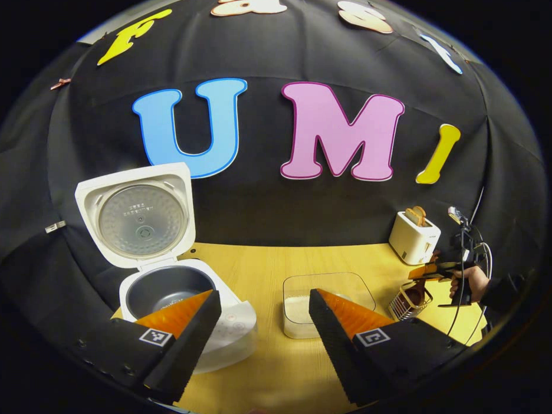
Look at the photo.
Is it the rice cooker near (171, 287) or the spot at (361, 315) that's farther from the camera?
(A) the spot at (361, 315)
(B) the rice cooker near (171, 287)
(B)
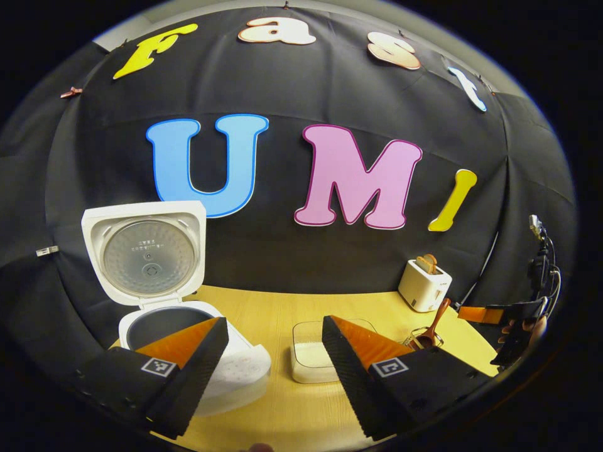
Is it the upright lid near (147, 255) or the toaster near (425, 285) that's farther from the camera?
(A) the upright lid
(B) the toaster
(B)
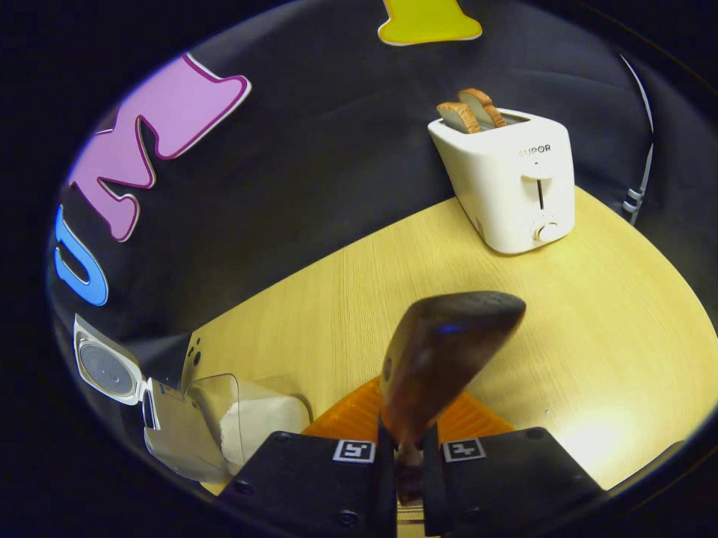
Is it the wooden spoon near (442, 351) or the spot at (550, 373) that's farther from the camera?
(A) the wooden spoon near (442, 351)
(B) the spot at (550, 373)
(B)
